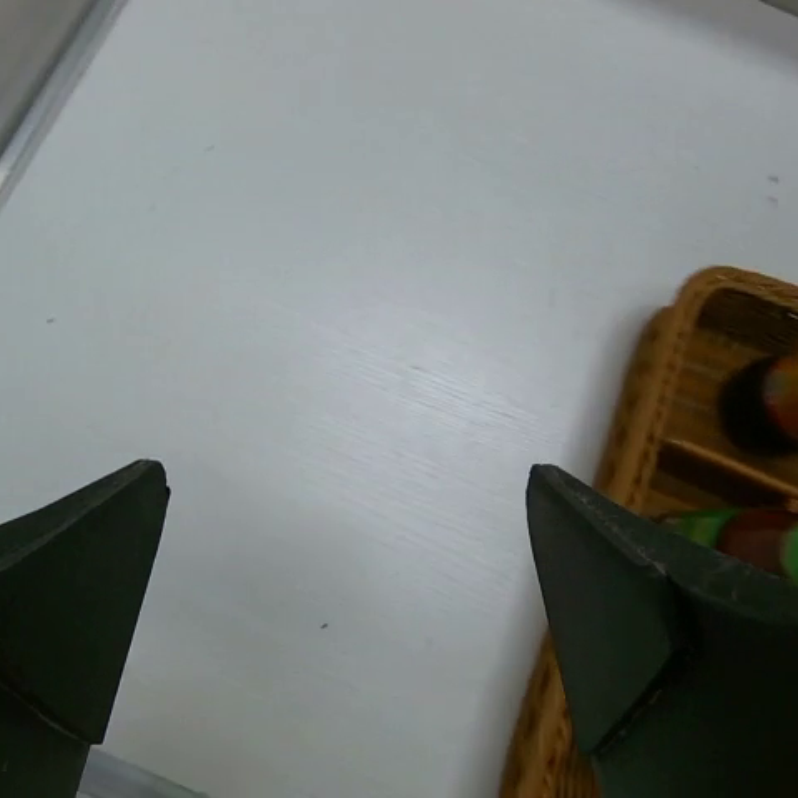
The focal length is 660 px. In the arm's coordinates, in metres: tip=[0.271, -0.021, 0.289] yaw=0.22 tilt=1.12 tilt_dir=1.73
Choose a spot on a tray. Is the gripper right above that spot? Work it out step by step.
Tray: at (669, 458)
Spot straight below the gripper: (302, 529)
Error right in the image ≈ 0.227 m
Error up in the image ≈ 0.045 m
Image right, in the arm's axes = (cos(yaw), sin(yaw)) = (cos(0.22), sin(0.22)) = (0.976, 0.218)
Image up, in the arm's axes = (-sin(yaw), cos(yaw)) = (-0.218, 0.976)
Move = error right × image right + error up × image up = 0.227 × (0.976, 0.218) + 0.045 × (-0.218, 0.976) = (0.212, 0.093) m
Goal = tip + move = (0.271, -0.021) + (0.212, 0.093) = (0.483, 0.072) m
Distance to move = √(0.212² + 0.093²) = 0.232 m
Lined up (within 0.02 m)? 0.232 ≥ 0.02, so no
